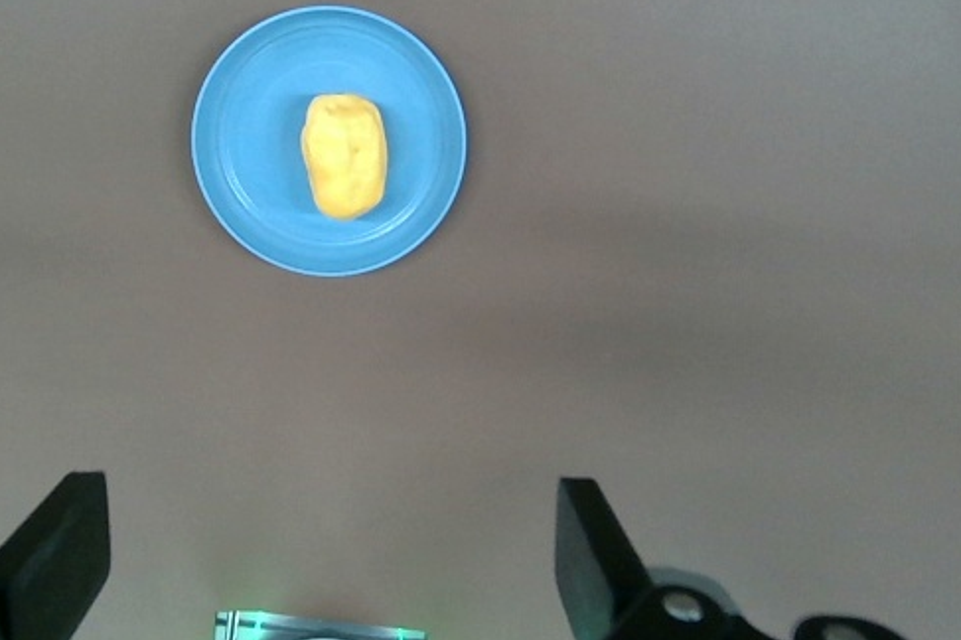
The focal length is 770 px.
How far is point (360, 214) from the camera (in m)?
0.560
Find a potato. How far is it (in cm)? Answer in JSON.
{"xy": [342, 135], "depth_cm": 53.1}
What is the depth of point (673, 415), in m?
0.648
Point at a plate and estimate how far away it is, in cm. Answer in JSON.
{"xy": [316, 50], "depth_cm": 55.6}
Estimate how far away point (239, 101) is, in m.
0.563
